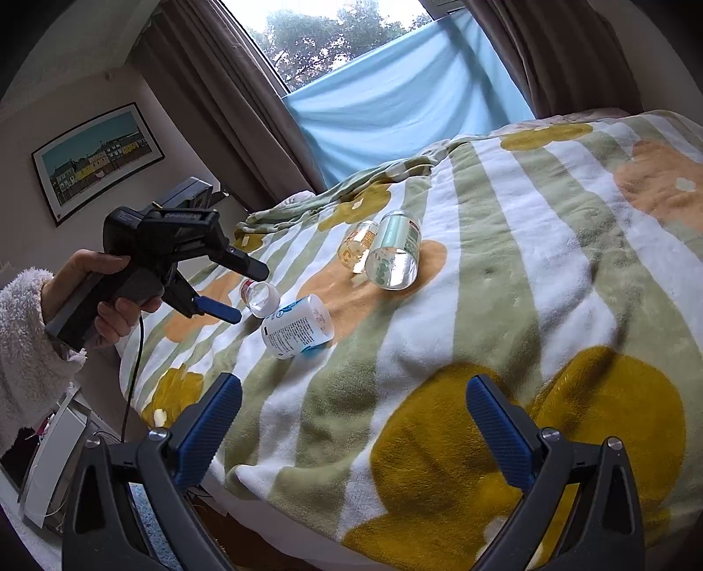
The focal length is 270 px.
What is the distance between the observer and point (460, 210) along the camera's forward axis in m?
0.419

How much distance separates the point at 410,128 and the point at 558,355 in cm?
123.3

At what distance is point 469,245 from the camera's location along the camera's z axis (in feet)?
1.051

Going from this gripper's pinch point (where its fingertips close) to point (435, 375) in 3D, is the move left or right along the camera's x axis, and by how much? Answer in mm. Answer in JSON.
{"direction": "right", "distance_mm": 65}

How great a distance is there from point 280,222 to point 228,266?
2.820 feet

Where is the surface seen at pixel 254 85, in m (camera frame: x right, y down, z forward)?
(-0.468, -1.026, 0.922)

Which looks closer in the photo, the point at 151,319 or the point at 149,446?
the point at 149,446

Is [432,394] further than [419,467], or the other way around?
[432,394]

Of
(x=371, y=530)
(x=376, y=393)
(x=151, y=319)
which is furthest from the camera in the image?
(x=151, y=319)

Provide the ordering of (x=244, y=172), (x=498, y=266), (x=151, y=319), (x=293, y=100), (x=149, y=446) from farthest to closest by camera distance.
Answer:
(x=244, y=172) > (x=293, y=100) > (x=151, y=319) > (x=498, y=266) > (x=149, y=446)

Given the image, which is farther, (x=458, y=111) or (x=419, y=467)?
(x=458, y=111)

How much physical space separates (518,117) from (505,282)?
115.7 centimetres

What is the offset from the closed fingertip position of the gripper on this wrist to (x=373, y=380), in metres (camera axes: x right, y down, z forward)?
(0.018, 0.034, 0.101)

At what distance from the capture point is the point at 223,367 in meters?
0.417

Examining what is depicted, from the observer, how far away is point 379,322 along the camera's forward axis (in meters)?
0.293

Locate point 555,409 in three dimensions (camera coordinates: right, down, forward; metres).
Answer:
(0.127, 0.068, 0.123)

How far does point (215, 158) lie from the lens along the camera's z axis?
123.9 cm

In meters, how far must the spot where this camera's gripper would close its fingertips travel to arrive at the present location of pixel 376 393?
0.108

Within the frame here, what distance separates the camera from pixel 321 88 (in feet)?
3.378

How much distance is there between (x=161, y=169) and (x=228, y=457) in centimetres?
156.9

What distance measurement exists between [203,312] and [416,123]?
1205 mm

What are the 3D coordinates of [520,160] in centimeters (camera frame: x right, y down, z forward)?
(32.6, -27.1, 39.8)

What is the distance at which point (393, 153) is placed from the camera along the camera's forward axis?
3.789ft

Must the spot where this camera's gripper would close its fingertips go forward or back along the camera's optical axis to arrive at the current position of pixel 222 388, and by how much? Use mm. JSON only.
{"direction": "back", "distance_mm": 29}

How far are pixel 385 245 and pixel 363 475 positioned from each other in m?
0.233

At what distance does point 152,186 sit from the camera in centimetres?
107.7

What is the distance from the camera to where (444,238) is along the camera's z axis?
1.202 feet
